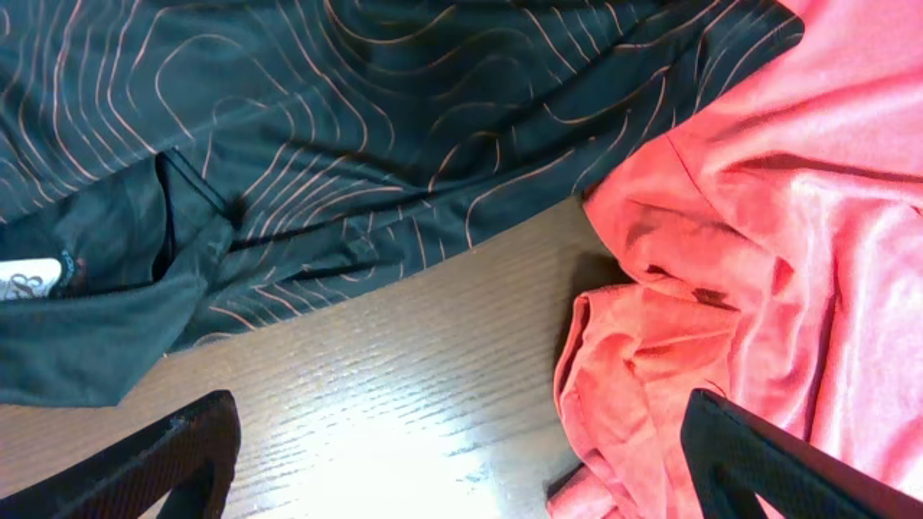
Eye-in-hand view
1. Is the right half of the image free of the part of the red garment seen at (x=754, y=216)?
No
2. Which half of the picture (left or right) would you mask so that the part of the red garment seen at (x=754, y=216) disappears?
Right
